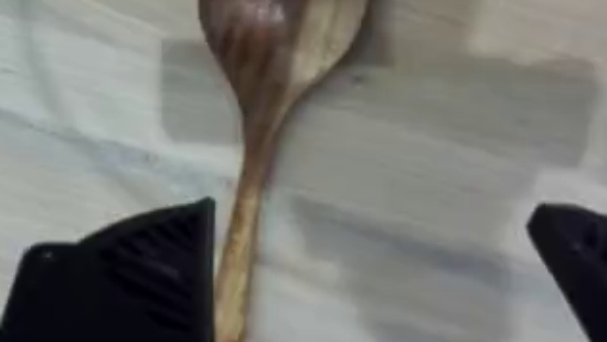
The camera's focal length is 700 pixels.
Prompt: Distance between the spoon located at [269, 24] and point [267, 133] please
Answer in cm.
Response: That's roughly 4.9 cm.

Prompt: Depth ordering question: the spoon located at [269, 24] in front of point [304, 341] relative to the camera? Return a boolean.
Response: True

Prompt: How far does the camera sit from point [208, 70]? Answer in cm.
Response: Maybe 32.0 cm.

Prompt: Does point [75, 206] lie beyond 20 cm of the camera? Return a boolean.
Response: True

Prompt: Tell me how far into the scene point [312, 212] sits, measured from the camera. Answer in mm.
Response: The depth is 344 mm.

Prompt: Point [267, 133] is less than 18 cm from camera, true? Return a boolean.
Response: False

